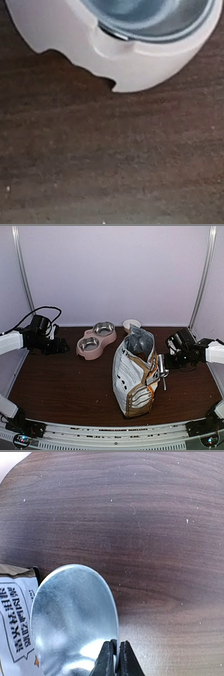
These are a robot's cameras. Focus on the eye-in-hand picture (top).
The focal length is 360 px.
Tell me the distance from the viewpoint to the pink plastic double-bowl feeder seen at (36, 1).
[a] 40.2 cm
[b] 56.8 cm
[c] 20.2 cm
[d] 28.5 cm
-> c
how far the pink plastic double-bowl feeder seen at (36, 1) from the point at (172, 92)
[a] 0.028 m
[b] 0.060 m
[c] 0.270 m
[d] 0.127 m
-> d
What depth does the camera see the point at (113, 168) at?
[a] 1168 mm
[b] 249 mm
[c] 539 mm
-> b
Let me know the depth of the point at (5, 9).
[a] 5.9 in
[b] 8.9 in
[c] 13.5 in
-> b
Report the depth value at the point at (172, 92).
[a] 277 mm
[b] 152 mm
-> a
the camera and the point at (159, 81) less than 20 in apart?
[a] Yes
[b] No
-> a
